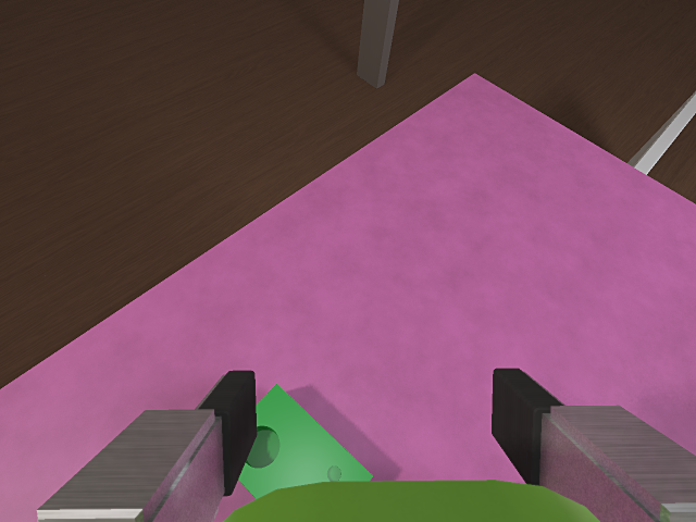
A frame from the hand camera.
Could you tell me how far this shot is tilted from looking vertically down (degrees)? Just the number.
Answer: 31
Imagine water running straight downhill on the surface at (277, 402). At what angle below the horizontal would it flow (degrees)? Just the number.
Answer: 0
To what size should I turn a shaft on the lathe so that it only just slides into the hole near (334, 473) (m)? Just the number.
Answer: 0.013
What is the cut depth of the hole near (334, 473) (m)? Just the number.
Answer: 0.003
